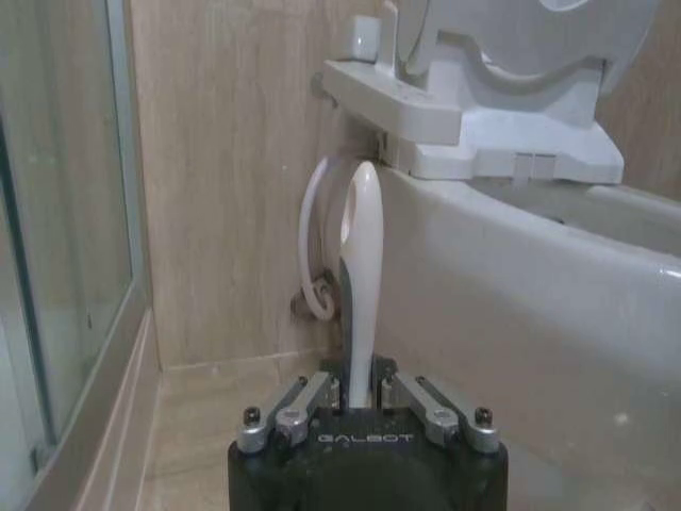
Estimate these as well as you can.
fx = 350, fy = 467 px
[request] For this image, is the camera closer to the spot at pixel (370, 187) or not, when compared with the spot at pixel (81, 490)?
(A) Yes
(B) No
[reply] A
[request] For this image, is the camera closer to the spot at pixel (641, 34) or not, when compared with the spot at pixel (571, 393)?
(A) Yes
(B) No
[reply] B
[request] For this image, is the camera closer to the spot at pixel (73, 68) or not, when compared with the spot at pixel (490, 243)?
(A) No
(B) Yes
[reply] A
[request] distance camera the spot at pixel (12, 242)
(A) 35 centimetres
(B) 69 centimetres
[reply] A
